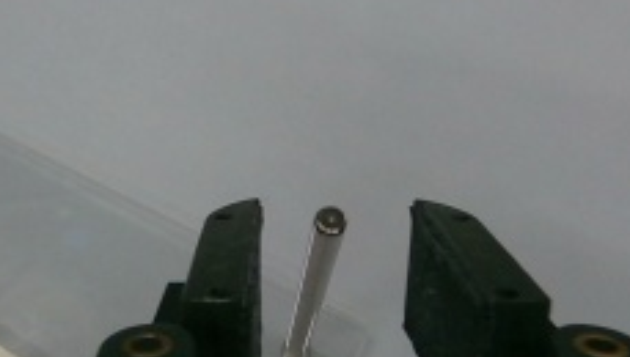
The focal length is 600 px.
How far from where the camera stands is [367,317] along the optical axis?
0.531ft

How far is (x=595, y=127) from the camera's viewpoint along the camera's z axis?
0.197 metres

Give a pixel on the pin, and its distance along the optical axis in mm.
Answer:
[317,286], 99 mm

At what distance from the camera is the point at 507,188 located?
7.25 inches

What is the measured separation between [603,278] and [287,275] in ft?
0.293

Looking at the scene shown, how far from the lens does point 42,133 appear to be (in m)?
0.187

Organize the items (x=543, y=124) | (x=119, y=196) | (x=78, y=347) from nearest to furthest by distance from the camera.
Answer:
(x=78, y=347), (x=119, y=196), (x=543, y=124)

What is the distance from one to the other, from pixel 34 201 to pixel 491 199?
5.39 inches

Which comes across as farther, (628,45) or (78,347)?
(628,45)

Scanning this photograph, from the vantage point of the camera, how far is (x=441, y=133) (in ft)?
0.635

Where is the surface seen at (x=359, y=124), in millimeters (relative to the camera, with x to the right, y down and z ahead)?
(14, -17, 193)

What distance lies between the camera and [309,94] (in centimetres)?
19.9

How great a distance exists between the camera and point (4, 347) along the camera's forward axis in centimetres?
15.2

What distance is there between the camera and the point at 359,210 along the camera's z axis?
178 millimetres

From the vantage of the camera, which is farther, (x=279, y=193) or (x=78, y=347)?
(x=279, y=193)

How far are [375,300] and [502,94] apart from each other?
85mm

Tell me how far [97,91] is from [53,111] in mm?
15

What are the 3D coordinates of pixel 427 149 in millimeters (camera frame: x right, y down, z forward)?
(35, -9, 190)
